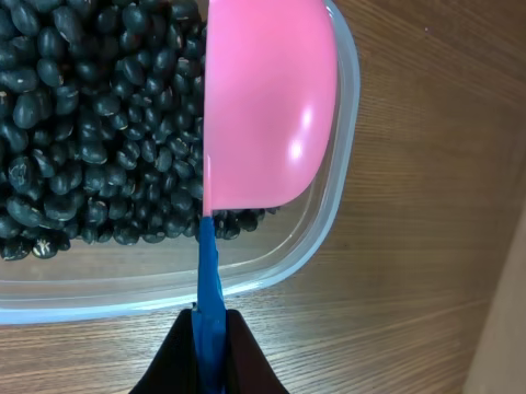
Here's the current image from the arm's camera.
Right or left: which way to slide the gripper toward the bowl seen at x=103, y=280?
left
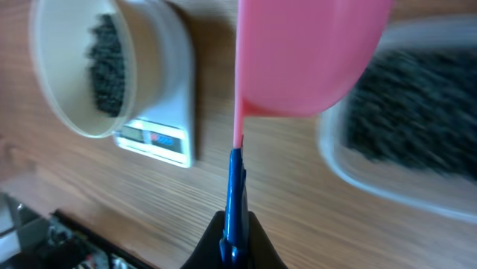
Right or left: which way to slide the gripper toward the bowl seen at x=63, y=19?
left
